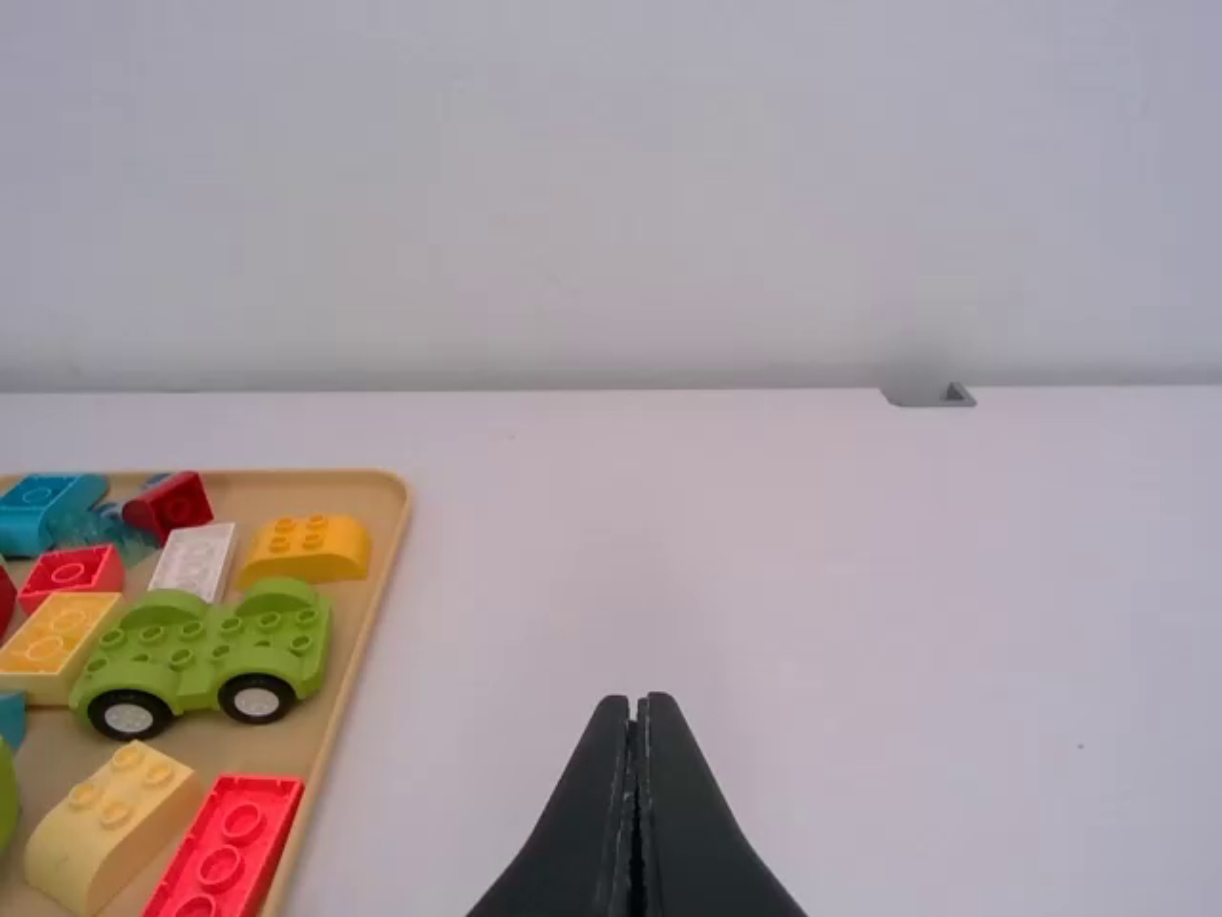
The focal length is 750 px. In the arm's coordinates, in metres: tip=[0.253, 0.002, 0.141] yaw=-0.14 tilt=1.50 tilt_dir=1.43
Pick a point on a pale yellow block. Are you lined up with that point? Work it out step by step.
Pale yellow block: pixel (113, 831)
Going straight down, the gripper lands: below the image
Offset right in the image ≈ -0.175 m
Offset up in the image ≈ 0.089 m
Image right, in the arm's axes = (cos(yaw), sin(yaw)) = (cos(-0.14), sin(-0.14)) = (0.990, -0.140)
Image up, in the arm's axes = (-sin(yaw), cos(yaw)) = (0.140, 0.990)
Move = offset right × image right + offset up × image up = -0.175 × (0.990, -0.140) + 0.089 × (0.140, 0.990) = (-0.161, 0.113) m
Target = tip + move = (0.253, 0.002) + (-0.161, 0.113) = (0.092, 0.115) m
Length of the move = √((-0.161)² + 0.113²) = 0.197 m
Lined up (within 0.02 m)? 0.197 ≥ 0.02, so no
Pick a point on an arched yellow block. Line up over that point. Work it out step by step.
Arched yellow block: pixel (310, 551)
Going straight down, the gripper lands: below the image
Offset right in the image ≈ -0.161 m
Offset up in the image ≈ 0.237 m
Image right, in the arm's axes = (cos(yaw), sin(yaw)) = (cos(-0.14), sin(-0.14)) = (0.990, -0.140)
Image up, in the arm's axes = (-sin(yaw), cos(yaw)) = (0.140, 0.990)
Move = offset right × image right + offset up × image up = -0.161 × (0.990, -0.140) + 0.237 × (0.140, 0.990) = (-0.126, 0.257) m
Target = tip + move = (0.253, 0.002) + (-0.126, 0.257) = (0.127, 0.259) m
Length of the move = √((-0.126)² + 0.257²) = 0.286 m
Lined up already (within 0.02 m)? 0.286 ≥ 0.02, so no
